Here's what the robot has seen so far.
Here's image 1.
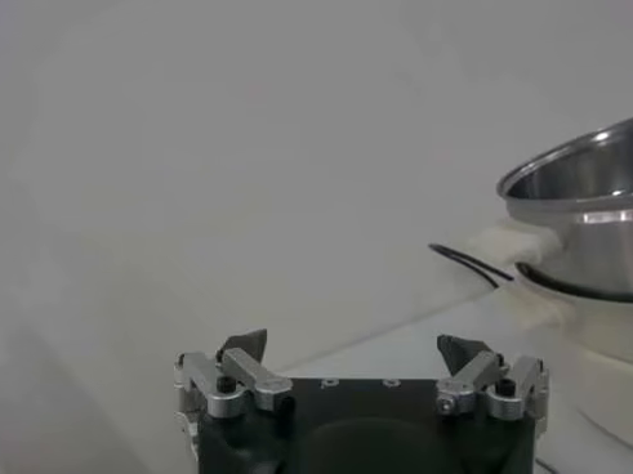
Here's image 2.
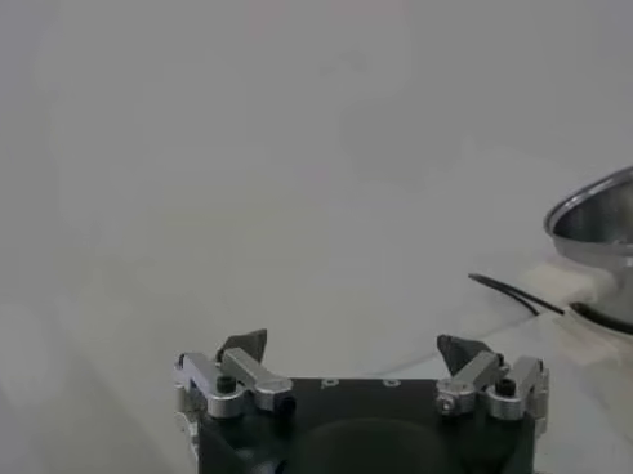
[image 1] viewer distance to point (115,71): 58.7 centimetres
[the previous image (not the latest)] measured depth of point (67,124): 59.5 centimetres
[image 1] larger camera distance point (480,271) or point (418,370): point (480,271)
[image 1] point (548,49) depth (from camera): 61.3 centimetres
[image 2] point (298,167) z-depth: 64.0 centimetres
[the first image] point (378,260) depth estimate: 67.3 centimetres
